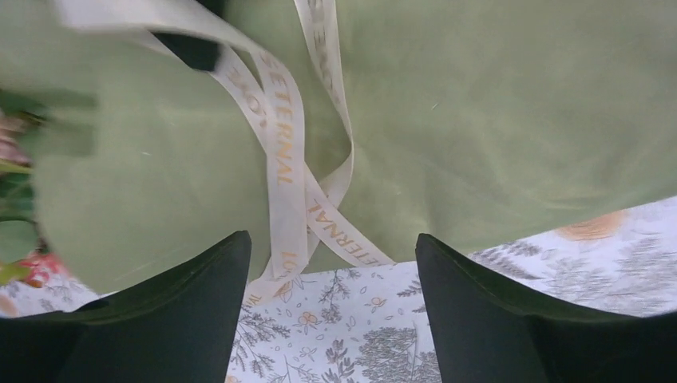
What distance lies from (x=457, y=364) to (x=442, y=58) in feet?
0.408

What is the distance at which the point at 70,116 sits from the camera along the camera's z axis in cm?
19.2

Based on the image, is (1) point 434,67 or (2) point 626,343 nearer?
(2) point 626,343

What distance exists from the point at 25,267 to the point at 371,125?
0.276 m

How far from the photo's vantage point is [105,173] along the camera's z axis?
201 millimetres

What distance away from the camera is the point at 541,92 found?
14.2 centimetres

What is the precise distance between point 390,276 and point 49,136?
0.239 meters

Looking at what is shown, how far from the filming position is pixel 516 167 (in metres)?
0.163

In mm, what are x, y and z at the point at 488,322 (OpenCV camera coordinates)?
(34, 29, 77)

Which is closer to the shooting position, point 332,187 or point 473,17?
point 473,17

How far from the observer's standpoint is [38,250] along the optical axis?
0.241 m

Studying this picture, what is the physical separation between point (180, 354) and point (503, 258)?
219 mm

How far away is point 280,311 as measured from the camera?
12.04 inches

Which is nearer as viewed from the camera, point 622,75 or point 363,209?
point 622,75

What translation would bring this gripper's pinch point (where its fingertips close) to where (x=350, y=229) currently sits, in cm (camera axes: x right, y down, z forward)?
(0.9, 0.2, 5.8)

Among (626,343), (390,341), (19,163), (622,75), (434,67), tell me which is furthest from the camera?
(390,341)

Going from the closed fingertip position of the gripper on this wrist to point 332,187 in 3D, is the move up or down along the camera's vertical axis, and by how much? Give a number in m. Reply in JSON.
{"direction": "up", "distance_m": 0.023}

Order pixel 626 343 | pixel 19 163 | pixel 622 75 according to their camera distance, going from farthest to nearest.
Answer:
pixel 19 163, pixel 622 75, pixel 626 343

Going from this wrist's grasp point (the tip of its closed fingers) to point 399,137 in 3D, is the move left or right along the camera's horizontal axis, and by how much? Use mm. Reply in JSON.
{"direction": "right", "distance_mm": 33}

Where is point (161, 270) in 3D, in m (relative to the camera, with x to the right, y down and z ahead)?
(-0.125, 0.053, 0.239)

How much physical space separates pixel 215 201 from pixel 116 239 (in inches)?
3.03

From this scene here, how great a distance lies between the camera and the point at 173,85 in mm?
185

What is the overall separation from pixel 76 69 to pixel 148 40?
0.148ft

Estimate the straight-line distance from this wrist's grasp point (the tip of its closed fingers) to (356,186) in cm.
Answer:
5.3

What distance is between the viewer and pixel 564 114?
0.142m

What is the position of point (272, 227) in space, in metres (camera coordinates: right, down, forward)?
(-0.041, 0.020, 0.210)

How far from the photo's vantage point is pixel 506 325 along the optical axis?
0.228ft
